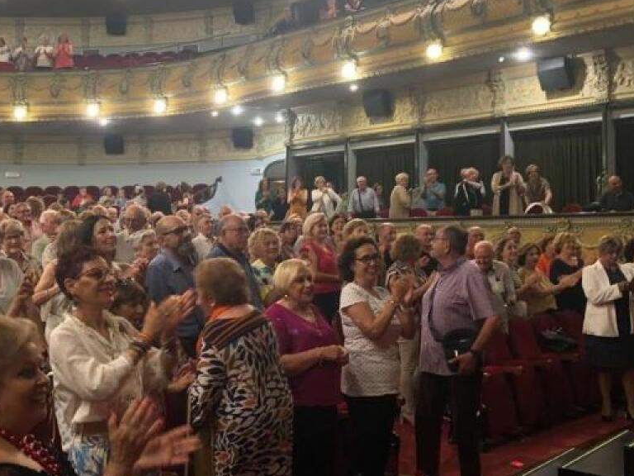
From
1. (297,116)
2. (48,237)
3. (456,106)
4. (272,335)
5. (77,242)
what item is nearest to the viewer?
(272,335)

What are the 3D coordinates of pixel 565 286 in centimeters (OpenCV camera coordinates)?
(207, 40, 624)

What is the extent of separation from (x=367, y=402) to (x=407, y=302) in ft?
2.18

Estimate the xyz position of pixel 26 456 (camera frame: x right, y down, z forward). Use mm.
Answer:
(-581, 436, 1427)

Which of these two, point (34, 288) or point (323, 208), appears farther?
point (323, 208)

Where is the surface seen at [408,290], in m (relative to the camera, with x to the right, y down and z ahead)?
(0.41, 0.23, 3.30)

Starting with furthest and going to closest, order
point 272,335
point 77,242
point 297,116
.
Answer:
point 297,116 > point 77,242 > point 272,335

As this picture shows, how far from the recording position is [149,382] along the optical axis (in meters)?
2.53

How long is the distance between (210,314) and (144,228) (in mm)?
2914

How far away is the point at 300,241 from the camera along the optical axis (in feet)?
16.9

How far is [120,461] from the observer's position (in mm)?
1516

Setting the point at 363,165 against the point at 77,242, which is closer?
the point at 77,242

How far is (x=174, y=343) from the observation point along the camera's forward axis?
302 centimetres

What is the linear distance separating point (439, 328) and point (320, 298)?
138cm

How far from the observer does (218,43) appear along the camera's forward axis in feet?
58.0

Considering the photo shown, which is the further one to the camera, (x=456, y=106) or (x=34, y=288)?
(x=456, y=106)

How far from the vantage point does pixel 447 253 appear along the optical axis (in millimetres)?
3892

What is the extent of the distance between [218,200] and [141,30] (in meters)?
5.11

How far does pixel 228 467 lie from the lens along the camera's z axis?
8.38ft

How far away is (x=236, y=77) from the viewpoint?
14.0 metres

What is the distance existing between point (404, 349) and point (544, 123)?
7633 mm

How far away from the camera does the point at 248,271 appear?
161 inches

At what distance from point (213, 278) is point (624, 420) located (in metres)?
4.30
